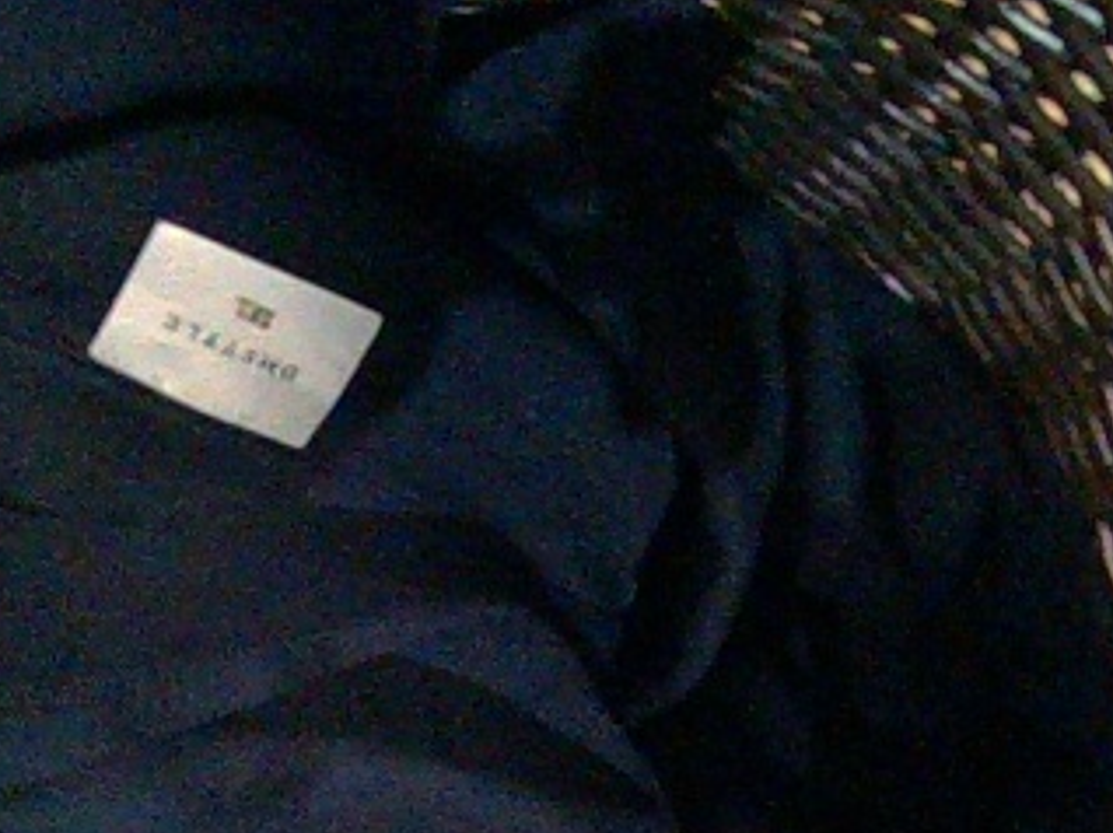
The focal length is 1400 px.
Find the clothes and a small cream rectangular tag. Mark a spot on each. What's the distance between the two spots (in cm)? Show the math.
Clothes: at (376, 792), depth ≈ 20.3 cm
Small cream rectangular tag: at (236, 330), depth ≈ 20.9 cm
Gap in the image plane ≈ 7.2 cm
Depth gap = 20.9 − 20.3 = 0.6 cm
Total distance = √(gap in the image plane² + depth gap²) = √(7.2² + 0.6²) = 7.2 cm
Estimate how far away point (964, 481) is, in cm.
26.4
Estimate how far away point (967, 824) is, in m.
0.280
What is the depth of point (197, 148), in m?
0.197
